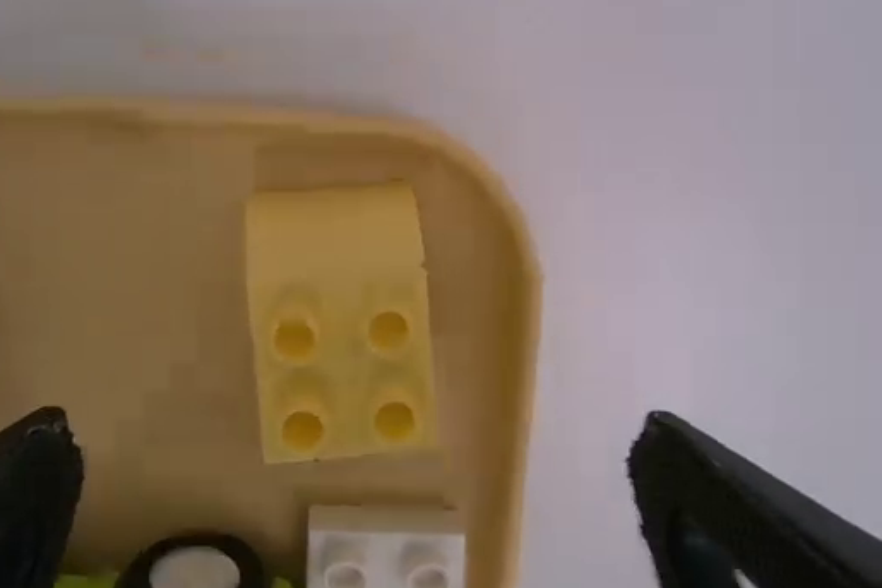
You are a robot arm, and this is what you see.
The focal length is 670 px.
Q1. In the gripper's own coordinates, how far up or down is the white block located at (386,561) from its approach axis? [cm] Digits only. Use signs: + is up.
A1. -5

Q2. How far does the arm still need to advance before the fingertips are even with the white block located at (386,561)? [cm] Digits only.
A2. 2

